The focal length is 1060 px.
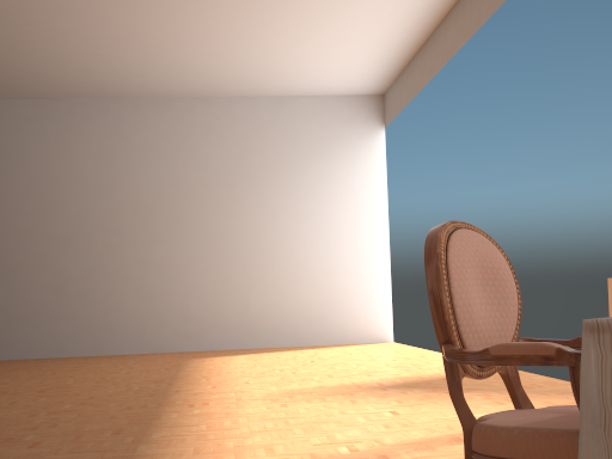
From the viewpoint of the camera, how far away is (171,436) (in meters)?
5.97

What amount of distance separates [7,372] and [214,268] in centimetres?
443

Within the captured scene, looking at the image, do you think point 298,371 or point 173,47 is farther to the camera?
point 173,47

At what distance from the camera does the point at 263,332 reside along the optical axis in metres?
16.8

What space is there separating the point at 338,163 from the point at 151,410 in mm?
9930

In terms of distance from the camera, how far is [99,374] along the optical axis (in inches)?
466

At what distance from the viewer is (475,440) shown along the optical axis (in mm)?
2484

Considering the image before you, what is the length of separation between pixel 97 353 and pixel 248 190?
11.3 feet

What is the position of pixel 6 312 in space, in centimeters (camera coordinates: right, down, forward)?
(-457, 128, 1647)

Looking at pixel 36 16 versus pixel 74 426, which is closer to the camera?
pixel 74 426

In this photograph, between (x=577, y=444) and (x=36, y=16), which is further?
(x=36, y=16)

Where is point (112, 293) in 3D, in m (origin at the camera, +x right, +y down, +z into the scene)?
(-2.98, 1.00, 16.61)

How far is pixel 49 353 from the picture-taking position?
16.5 m

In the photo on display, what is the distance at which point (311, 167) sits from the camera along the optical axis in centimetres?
1700

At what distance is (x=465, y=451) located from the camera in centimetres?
253

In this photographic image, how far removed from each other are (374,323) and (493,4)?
7.57m

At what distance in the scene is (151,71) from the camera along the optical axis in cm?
1499

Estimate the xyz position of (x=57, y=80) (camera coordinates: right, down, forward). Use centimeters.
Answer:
(-352, -211, 1544)

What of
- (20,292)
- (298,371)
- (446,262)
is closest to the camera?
(446,262)

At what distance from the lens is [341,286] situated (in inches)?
666

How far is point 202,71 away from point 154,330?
419 centimetres

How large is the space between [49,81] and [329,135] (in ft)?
14.3

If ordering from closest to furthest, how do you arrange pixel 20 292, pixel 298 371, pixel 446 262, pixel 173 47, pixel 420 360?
pixel 446 262 → pixel 298 371 → pixel 420 360 → pixel 173 47 → pixel 20 292
